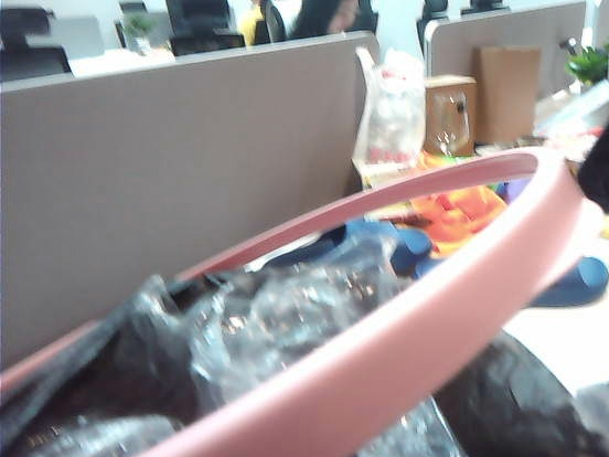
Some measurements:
the black garbage bag at 145,370 from gripper fingertips (centimetres):
14.9
